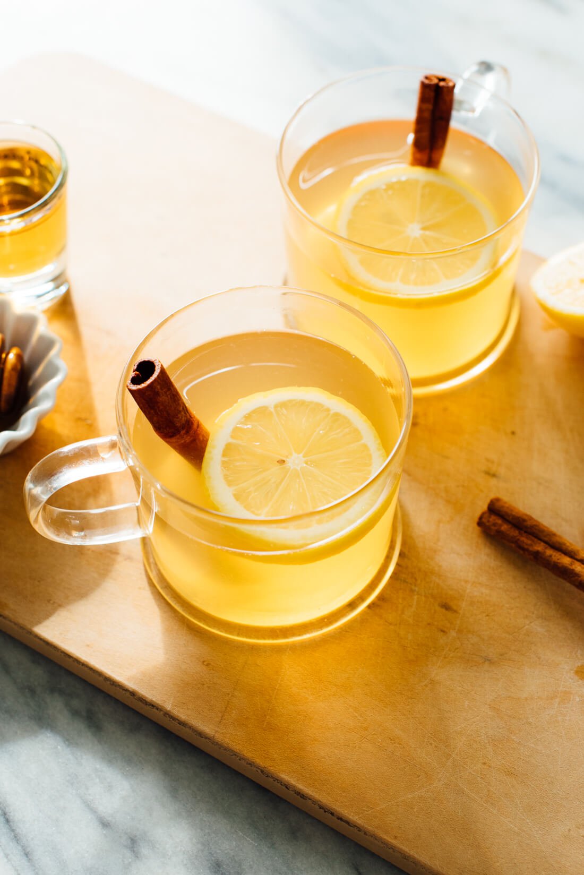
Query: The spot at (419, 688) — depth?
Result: 473mm
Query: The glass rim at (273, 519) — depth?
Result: 424mm
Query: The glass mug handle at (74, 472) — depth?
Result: 453mm
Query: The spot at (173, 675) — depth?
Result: 477mm
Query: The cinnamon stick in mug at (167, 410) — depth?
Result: 445mm
